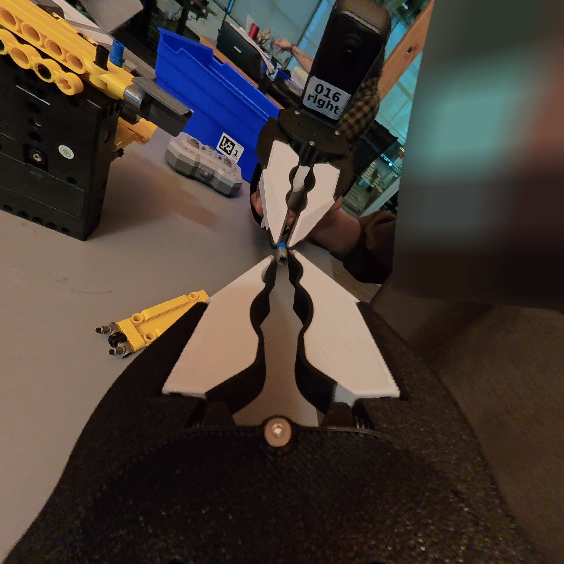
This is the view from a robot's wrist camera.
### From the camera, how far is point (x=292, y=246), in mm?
approx. 171 millimetres

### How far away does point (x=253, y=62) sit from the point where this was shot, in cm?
approx. 131.3 centimetres

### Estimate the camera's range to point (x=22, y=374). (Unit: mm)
approx. 122 millimetres

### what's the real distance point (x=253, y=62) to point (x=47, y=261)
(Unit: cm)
approx. 166.6 centimetres

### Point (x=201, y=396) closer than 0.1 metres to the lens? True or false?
true

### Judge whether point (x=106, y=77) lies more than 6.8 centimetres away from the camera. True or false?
true

